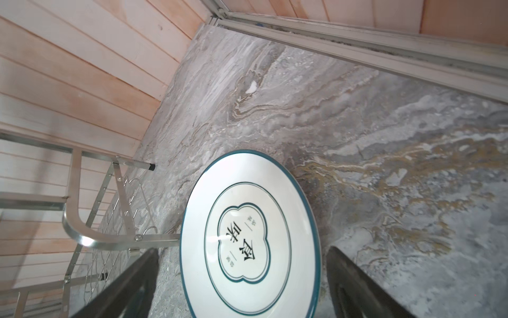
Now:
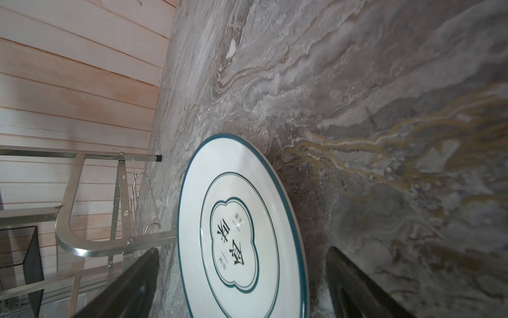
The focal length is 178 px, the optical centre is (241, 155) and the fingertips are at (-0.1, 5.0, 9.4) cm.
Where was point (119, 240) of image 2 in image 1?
[124, 236]
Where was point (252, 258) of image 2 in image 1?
[264, 253]
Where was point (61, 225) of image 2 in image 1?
[71, 215]
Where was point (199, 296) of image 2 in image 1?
[201, 293]
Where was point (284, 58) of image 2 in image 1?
[299, 104]
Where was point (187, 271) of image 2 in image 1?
[188, 271]
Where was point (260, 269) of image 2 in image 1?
[272, 261]
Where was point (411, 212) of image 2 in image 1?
[383, 209]
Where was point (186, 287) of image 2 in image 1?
[186, 286]
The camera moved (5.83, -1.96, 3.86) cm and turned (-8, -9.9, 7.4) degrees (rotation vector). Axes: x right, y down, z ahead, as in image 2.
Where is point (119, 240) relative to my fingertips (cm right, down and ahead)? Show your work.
Same point in image 1: (124, 236)
Lens distortion: small
With the camera's turn undone = (124, 236) rotated by (8, 9.9, -7.4) degrees = (177, 213)
Shift in x = 177 − 119 = 58 px
Pixels from centre = 177 − 241 = -64 px
Depth = (focal length × move right − pixels from centre × move ahead) / shift = (178 × 5.83 − (-64) × 3.86) / 58 = (1037.74 − (-247.04)) / 58 = 1284.78 / 58 = 22.2 cm
Right of the camera ≈ -15.3 cm
Down from the camera ≈ 9.9 cm
Offset = (right, down, depth) − fingertips = (-15.3, 9.9, 22.2) − (-0.1, 5.0, 9.4) = (-15.2, 4.9, 12.8) cm
Between the fingers? no
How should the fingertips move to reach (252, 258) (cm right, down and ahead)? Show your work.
Same point in image 1: (264, 253)
Lens distortion: small
With the camera's turn undone = (264, 253) rotated by (8, 9.9, -7.4) degrees = (305, 221)
Shift in x = 305 − 252 = 53 px
Pixels from centre = 305 − 241 = 64 px
Depth = (focal length × move right − pixels from centre × move ahead) / shift = (178 × 5.83 − 64 × 3.86) / 53 = (1037.74 − 247.04) / 53 = 790.7 / 53 = 14.9 cm
Right of the camera ≈ 0.9 cm
Down from the camera ≈ 8.0 cm
Offset = (right, down, depth) − fingertips = (0.9, 8.0, 14.9) − (-0.1, 5.0, 9.4) = (1.0, 3.0, 5.5) cm
Between the fingers? no
